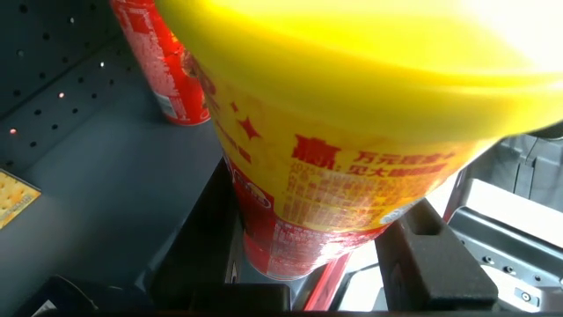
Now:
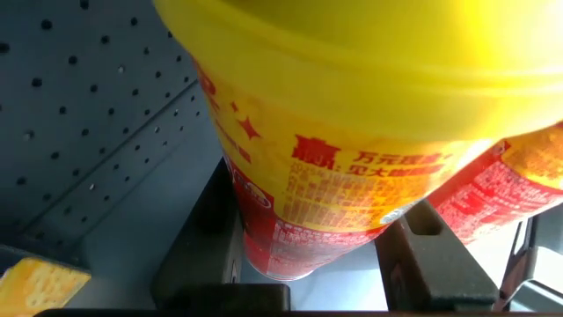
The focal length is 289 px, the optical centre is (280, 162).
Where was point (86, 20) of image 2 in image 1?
out of view
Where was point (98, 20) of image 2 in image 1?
out of view
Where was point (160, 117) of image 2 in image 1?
[84, 65]
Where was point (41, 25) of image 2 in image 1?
out of view
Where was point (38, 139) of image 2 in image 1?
out of view
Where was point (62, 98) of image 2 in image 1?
out of view
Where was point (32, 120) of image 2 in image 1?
out of view
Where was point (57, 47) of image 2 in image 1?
out of view
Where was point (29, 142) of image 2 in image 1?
out of view
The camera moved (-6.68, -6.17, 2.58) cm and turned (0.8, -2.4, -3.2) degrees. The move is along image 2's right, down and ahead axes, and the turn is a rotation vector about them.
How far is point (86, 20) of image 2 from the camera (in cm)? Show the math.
Match in image 1: out of view, so can't triangulate
Estimated depth ≈ 17.4 cm
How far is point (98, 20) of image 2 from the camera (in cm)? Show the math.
Match in image 1: out of view, so can't triangulate
Estimated depth ≈ 18.0 cm
